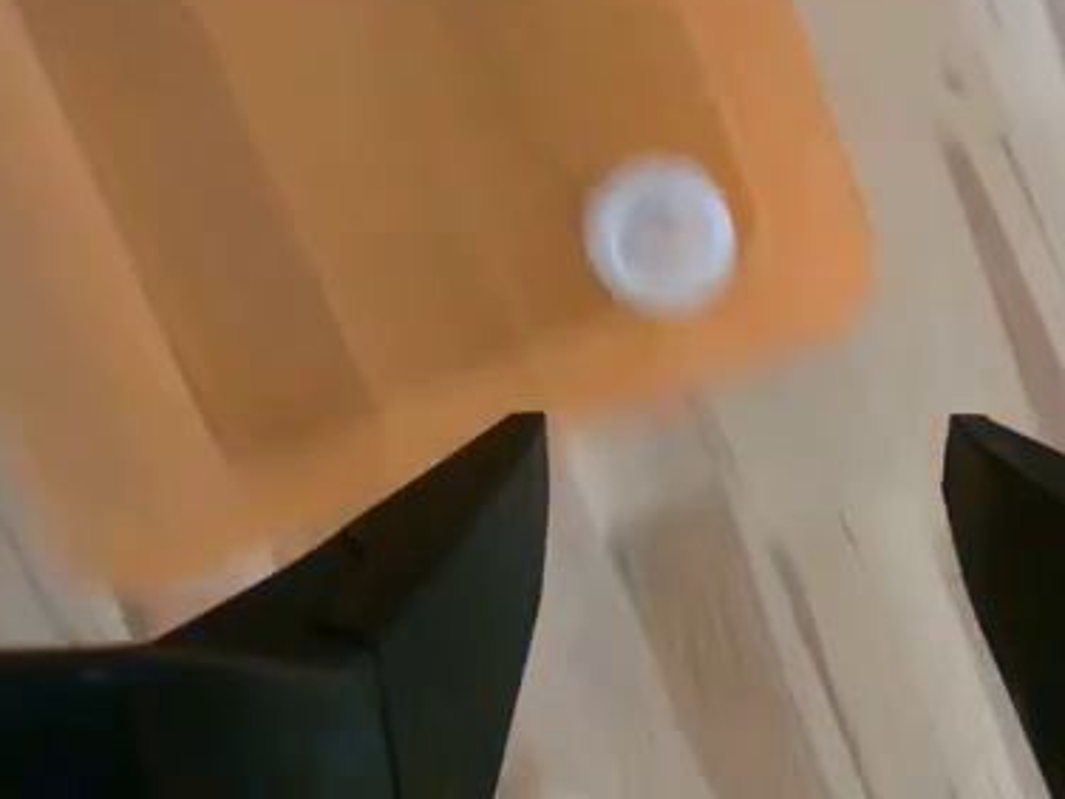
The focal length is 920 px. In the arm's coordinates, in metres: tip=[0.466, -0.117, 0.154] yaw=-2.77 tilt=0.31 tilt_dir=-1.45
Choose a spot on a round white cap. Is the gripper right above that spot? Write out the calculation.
Round white cap: at (661, 219)
Spot straight below the gripper: (662, 327)
Offset right in the picture: about -0.005 m
Offset up in the picture: about 0.029 m
Picture right, in the arm's axes = (cos(yaw), sin(yaw)) = (cos(-2.77), sin(-2.77)) = (-0.932, -0.363)
Picture up, in the arm's axes = (-sin(yaw), cos(yaw)) = (0.363, -0.932)
Move = offset right * picture right + offset up * picture up = -0.005 * (-0.932, -0.363) + 0.029 * (0.363, -0.932) = (0.015, -0.025) m
New position = tip + move = (0.466, -0.117) + (0.015, -0.025) = (0.481, -0.142) m
Distance to move = sqrt(0.015^2 + (-0.025)^2) = 0.029 m
Lined up (within 0.02 m)? 0.029 >= 0.02, so no
